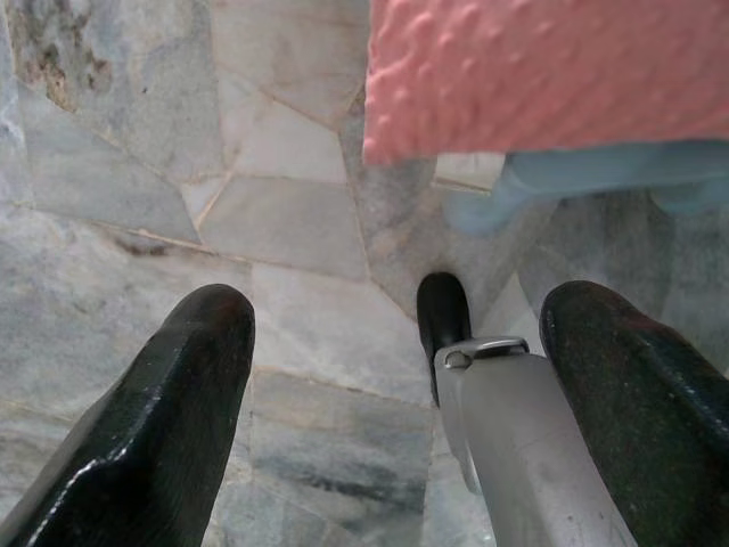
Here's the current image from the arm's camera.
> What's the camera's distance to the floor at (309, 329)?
approx. 691 mm
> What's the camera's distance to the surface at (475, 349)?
approx. 354 mm
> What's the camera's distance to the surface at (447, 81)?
approx. 268 mm
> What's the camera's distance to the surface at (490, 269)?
approx. 660 mm
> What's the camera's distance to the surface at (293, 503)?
approx. 722 mm
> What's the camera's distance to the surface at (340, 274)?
approx. 677 mm
